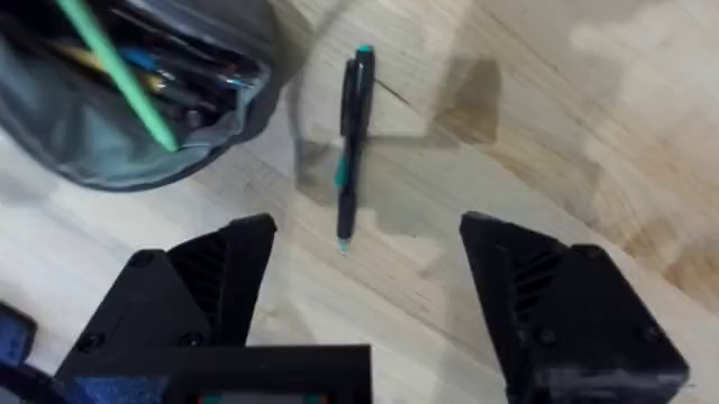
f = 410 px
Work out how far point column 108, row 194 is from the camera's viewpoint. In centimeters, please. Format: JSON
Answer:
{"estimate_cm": 32.0}
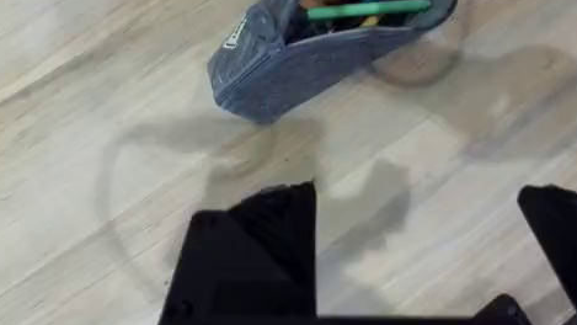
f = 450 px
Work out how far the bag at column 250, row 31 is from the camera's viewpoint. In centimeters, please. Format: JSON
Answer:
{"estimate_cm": 35.1}
